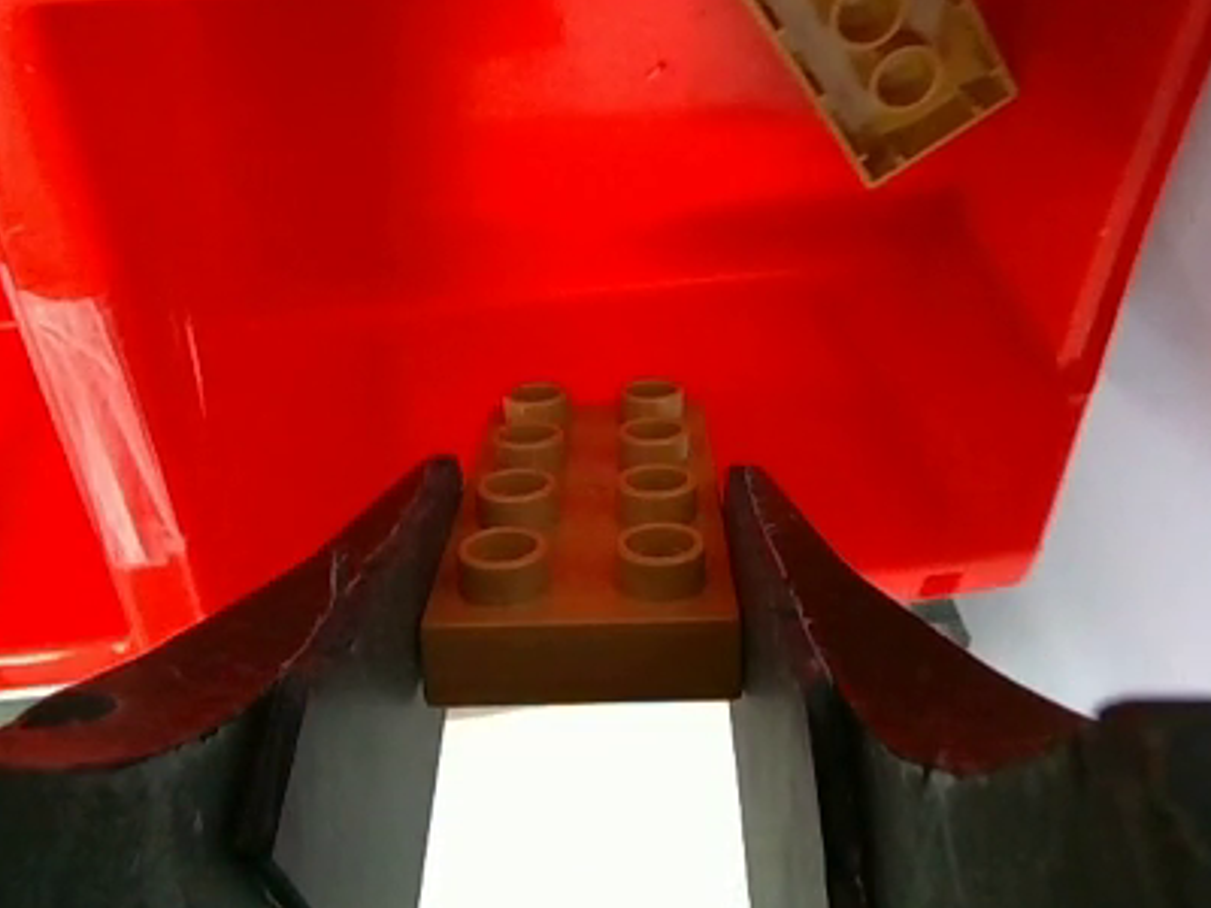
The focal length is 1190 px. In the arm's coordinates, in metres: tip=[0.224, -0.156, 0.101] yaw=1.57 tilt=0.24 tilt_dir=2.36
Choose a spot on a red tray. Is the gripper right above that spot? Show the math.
Red tray: at (549, 164)
Going straight down, the gripper lands at: (587, 470)
Error right in the picture ≈ 0.003 m
Error up in the picture ≈ -0.007 m, ignoring height (the point only appears above the landing spot because of the viewpoint)
Picture right, in the arm's axes = (cos(yaw), sin(yaw)) = (cos(1.57), sin(1.57)) = (0.001, 1.000)
Picture up, in the arm's axes = (-sin(yaw), cos(yaw)) = (-1.000, 0.001)
Move = error right × picture right + error up × picture up = 0.003 × (0.001, 1.000) + (-0.007) × (-1.000, 0.001) = (0.007, 0.003) m
New position = tip + move = (0.224, -0.156) + (0.007, 0.003) = (0.231, -0.153) m
Distance to move = √(0.007² + 0.003²) = 0.008 m
Lined up (within 0.02 m)? 0.008 < 0.02, so yes
